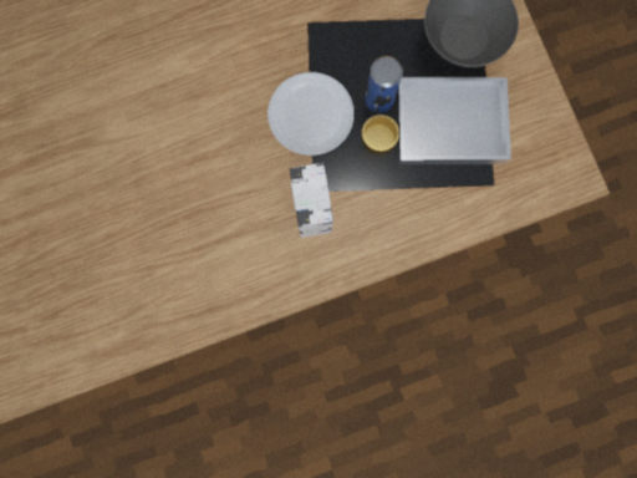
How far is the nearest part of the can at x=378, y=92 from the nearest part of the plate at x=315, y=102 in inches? About 1.0 inches.
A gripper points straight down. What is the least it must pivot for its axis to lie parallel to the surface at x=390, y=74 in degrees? About 90°.
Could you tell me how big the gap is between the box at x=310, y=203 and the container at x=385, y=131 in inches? About 3.7 inches.
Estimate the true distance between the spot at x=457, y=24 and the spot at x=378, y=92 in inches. About 9.7 inches.
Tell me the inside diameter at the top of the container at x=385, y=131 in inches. About 2.3 inches.
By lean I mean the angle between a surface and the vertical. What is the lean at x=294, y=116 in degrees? About 90°.
